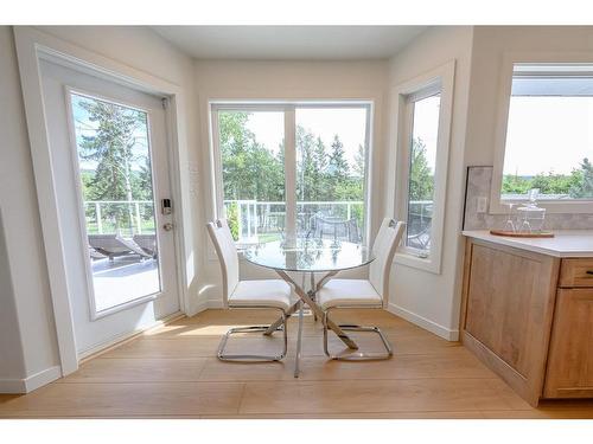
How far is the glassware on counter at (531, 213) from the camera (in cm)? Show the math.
Opposite edges: (531, 188), (535, 233)
Physical size ≈ 31.5 cm
Apparent size = √((535 - 531)² + (233 - 188)²) = 45 px
Focal length ≈ 260 px
Depth = focal length × physical size / apparent size = 260 × 31.5 / 45 = 182.0 cm
